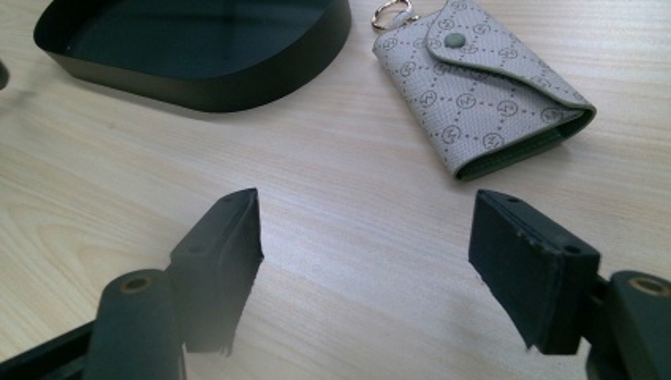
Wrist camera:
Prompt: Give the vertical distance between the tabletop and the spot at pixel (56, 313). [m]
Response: 0.000m

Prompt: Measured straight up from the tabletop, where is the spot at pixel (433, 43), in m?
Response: 0.027m

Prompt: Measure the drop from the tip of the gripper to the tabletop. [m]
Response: 0.044m

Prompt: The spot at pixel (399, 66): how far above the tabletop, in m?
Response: 0.018m

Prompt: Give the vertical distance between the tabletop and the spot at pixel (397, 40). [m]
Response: 0.021m

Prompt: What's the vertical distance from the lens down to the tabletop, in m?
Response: 0.144m

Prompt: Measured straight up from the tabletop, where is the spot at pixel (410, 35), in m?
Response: 0.021m

